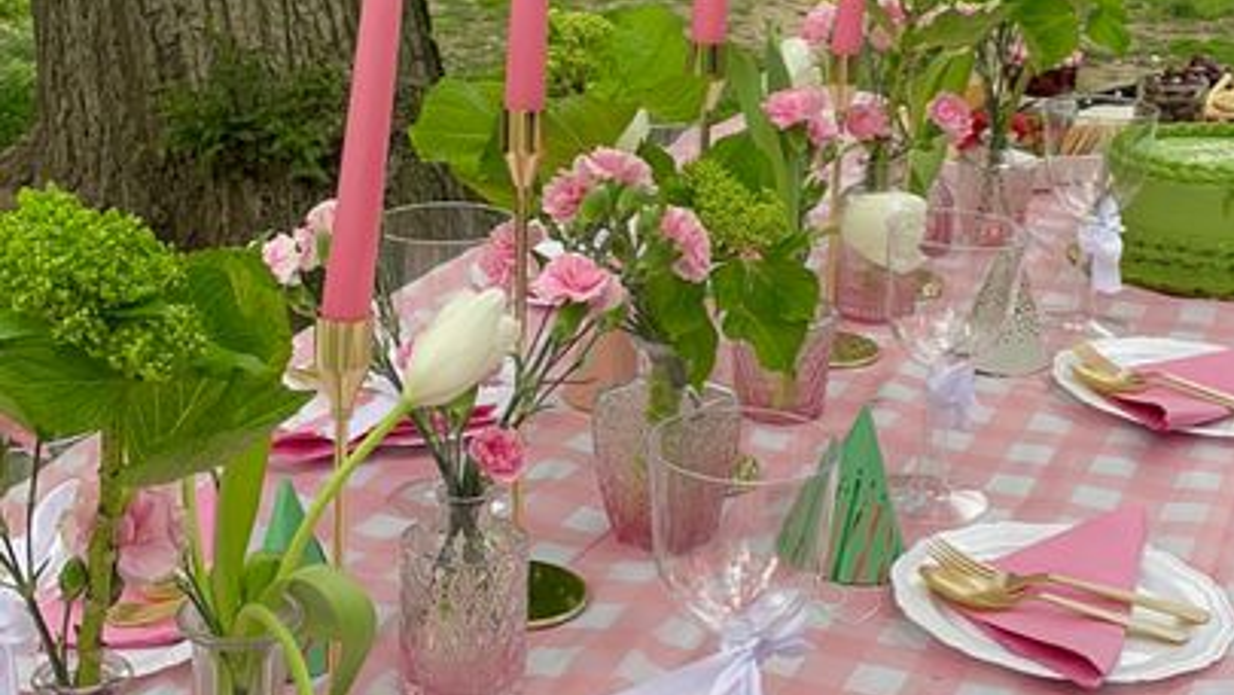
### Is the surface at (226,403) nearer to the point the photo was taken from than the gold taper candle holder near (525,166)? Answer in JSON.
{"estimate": true}

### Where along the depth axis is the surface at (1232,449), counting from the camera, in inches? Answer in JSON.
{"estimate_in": 81}

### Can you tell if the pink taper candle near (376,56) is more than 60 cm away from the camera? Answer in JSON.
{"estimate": true}

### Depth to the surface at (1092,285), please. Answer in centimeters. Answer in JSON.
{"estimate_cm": 238}

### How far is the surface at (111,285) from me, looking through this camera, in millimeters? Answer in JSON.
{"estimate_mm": 1170}

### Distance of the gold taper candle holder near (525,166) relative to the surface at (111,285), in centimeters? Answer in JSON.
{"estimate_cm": 47}

